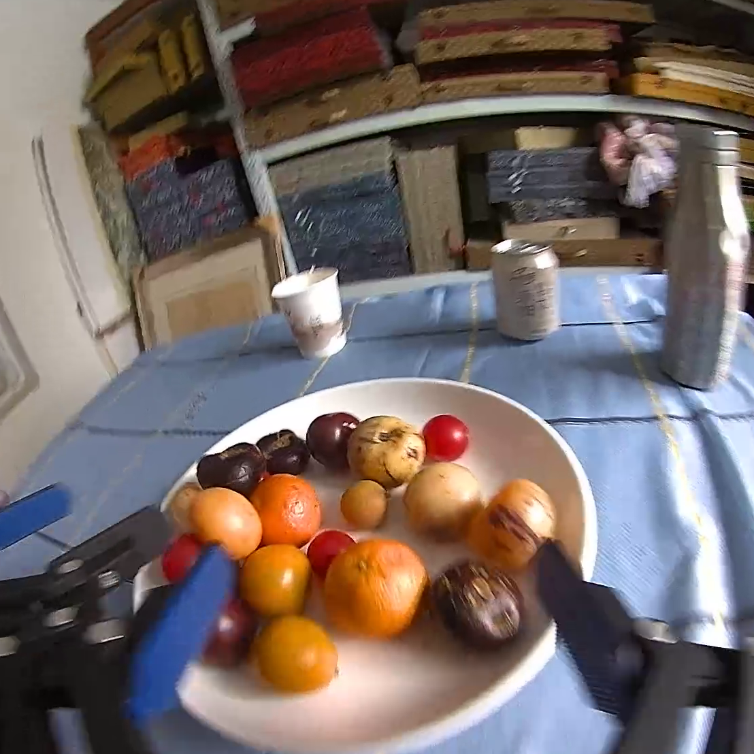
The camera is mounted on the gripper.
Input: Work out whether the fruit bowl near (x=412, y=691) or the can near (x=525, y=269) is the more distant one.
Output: I'd go with the can.
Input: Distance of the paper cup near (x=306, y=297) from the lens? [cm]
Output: About 41.4 centimetres from the camera.
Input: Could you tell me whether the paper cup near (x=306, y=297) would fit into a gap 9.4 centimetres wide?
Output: yes
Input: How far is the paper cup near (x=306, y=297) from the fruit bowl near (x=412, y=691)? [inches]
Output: Approximately 14.6 inches.
